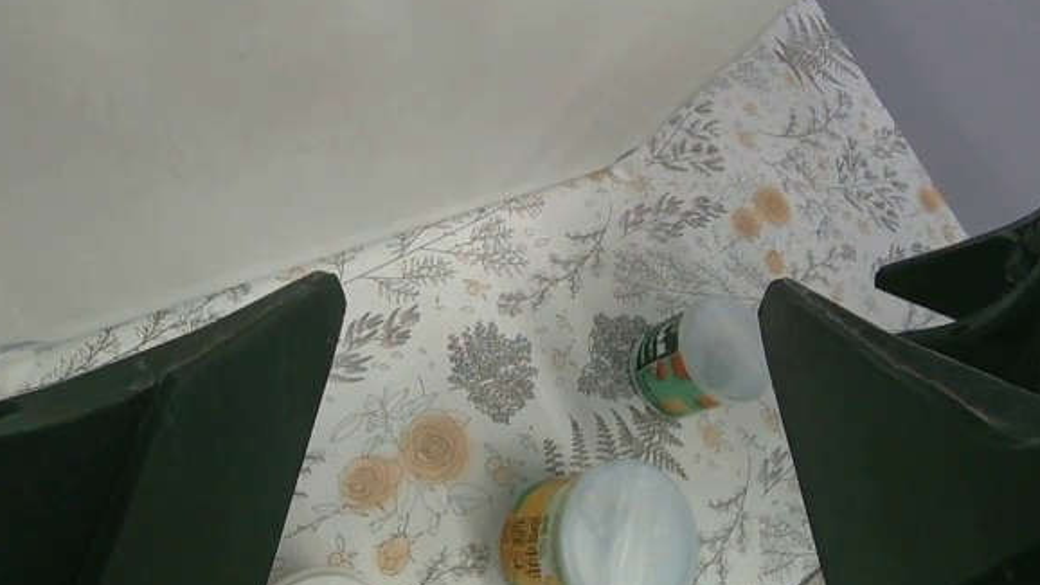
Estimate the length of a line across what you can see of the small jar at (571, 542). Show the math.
Real size: about 10.6 cm
Endpoints: (501, 542), (697, 542)
Apparent size = 697 - 501 = 196 px
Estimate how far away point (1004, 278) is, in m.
0.337
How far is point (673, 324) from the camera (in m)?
0.436
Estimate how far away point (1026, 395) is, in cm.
8.5
